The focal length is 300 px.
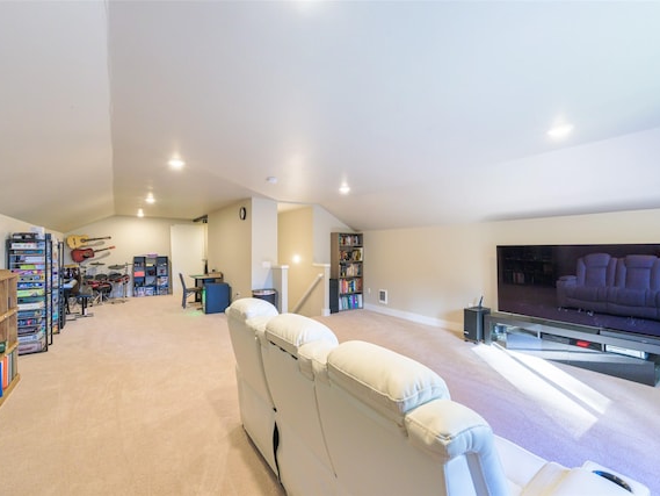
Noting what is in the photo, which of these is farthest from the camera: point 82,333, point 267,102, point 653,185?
point 82,333

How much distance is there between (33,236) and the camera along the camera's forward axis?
3.82 metres

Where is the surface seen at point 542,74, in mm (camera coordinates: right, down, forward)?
(1175, -960, 1710)

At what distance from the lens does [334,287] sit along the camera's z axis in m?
5.97

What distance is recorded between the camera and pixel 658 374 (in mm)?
3028

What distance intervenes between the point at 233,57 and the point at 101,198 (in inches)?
193

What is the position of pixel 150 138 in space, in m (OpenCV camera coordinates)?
(-1.64, -0.99, 2.67)

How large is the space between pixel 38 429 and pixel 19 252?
2.73 meters

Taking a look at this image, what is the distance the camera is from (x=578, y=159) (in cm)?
282

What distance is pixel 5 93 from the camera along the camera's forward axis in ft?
4.89

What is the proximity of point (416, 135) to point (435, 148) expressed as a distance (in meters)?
0.35

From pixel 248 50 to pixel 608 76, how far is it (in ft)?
6.46

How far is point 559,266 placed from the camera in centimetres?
381

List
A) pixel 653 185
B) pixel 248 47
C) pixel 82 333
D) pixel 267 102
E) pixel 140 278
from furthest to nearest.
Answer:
pixel 140 278, pixel 82 333, pixel 653 185, pixel 267 102, pixel 248 47

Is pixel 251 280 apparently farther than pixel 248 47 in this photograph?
Yes

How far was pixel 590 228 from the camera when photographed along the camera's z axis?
144 inches

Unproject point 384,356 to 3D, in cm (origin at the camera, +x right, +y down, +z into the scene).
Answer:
(17, 33, 94)

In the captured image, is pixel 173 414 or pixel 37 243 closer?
pixel 173 414

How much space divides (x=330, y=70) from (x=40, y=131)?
6.71 ft

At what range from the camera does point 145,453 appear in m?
1.92

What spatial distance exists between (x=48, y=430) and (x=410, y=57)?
346cm

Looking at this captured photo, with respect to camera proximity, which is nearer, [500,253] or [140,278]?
[500,253]

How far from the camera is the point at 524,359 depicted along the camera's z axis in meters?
3.67
